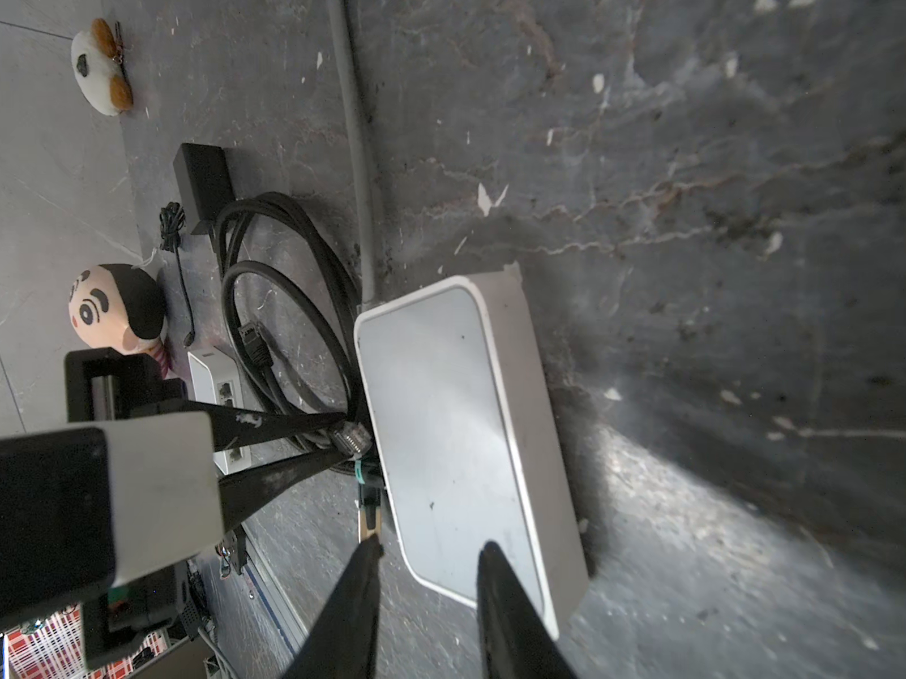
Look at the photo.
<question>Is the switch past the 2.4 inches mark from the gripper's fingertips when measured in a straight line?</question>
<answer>No.</answer>
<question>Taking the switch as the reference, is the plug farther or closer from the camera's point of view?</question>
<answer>farther</answer>
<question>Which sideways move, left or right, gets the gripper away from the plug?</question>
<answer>right</answer>
